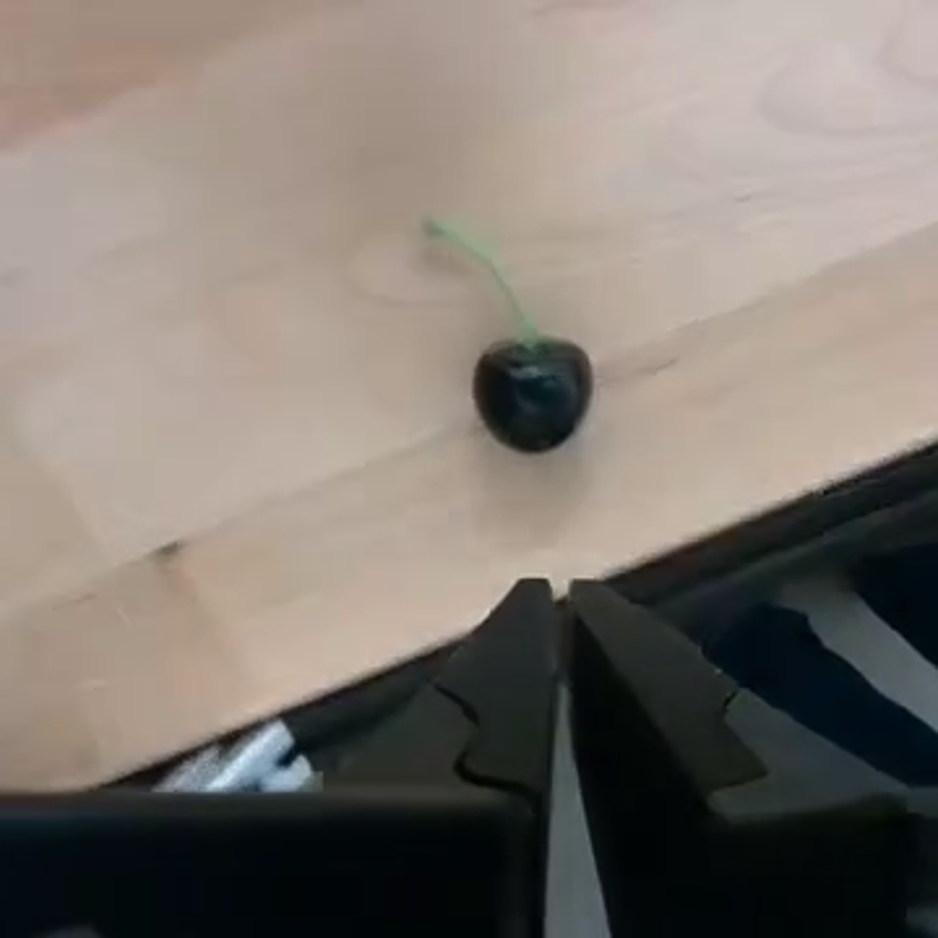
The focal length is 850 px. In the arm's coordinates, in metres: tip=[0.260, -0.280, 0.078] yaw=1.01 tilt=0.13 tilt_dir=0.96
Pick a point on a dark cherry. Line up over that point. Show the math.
Dark cherry: at (532, 376)
Spot straight below the gripper: (494, 433)
Offset right in the image: about 0.008 m
Offset up in the image: about 0.013 m
Image right, in the arm's axes = (cos(yaw), sin(yaw)) = (cos(1.01), sin(1.01)) = (0.532, 0.847)
Image up, in the arm's axes = (-sin(yaw), cos(yaw)) = (-0.847, 0.532)
Move = offset right * image right + offset up * image up = 0.008 * (0.532, 0.847) + 0.013 * (-0.847, 0.532) = (-0.007, 0.014) m
Goal = tip + move = (0.260, -0.280) + (-0.007, 0.014) = (0.253, -0.266) m
Length of the move = sqrt((-0.007)^2 + 0.014^2) = 0.016 m
Lined up before moving (within 0.02 m)? 0.016 < 0.02, so yes
